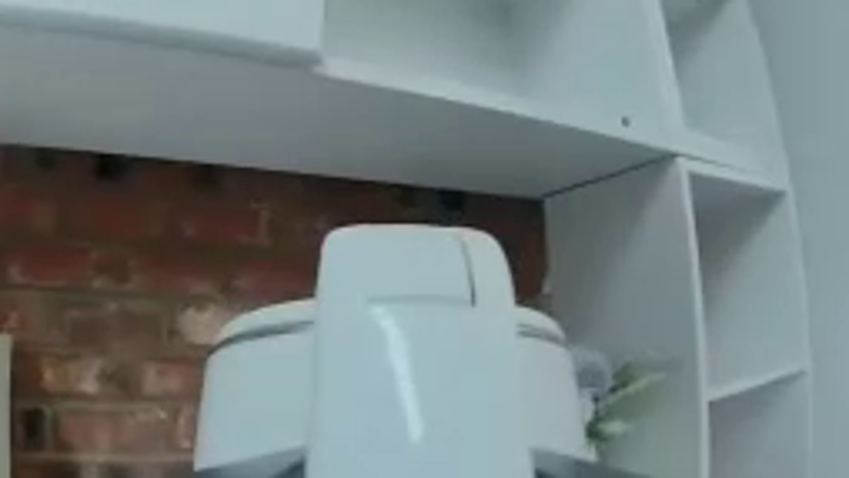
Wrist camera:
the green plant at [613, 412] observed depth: 55.4 cm.
